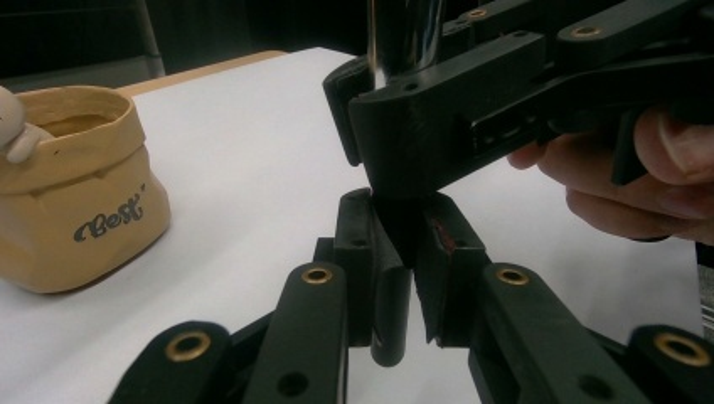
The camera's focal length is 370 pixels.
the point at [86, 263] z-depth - 17.5 cm
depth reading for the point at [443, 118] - 6.1 cm
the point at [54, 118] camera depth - 19.4 cm
